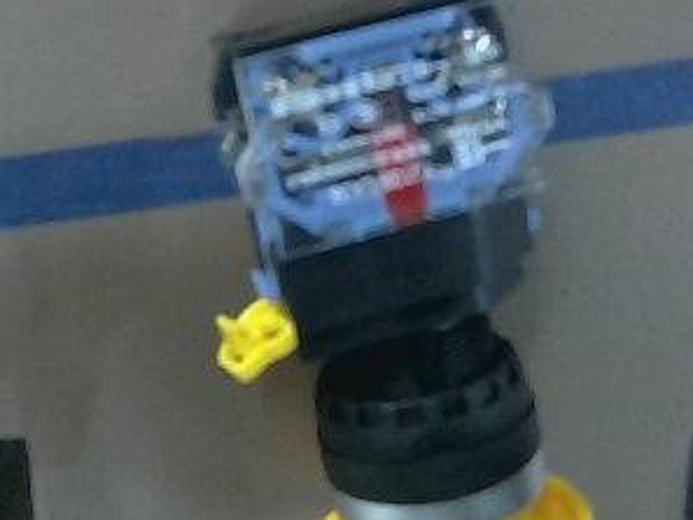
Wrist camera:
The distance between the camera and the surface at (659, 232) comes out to 16.9 cm.
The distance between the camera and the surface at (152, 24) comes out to 14.3 cm.
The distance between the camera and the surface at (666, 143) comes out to 16.5 cm.
